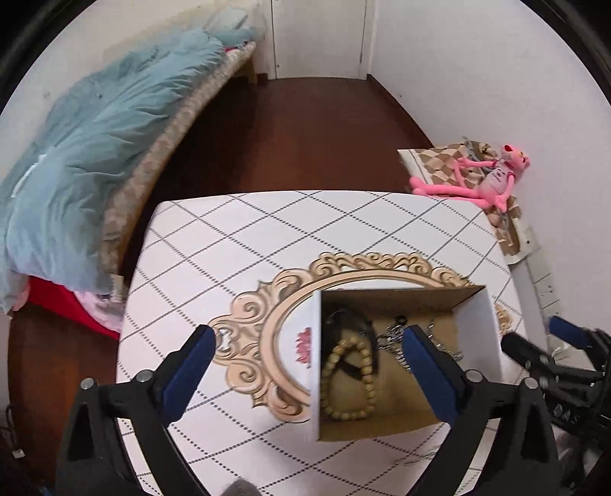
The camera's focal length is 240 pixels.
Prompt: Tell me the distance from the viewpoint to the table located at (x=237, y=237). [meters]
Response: 0.296

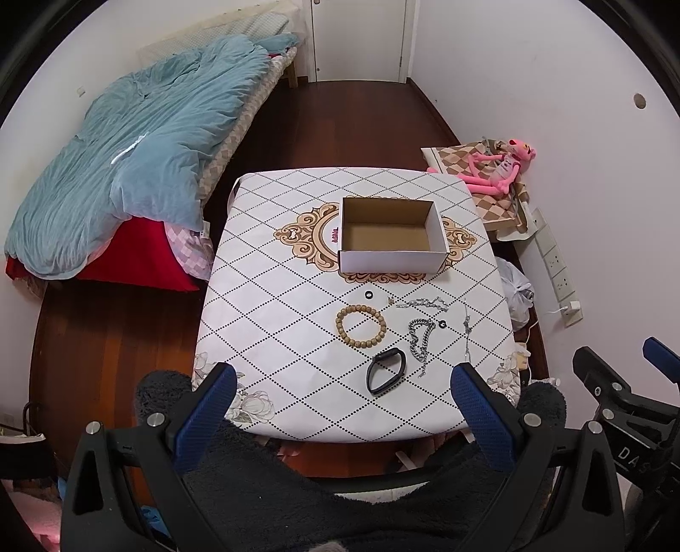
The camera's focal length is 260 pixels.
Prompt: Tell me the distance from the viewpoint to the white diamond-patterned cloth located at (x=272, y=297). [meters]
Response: 0.440

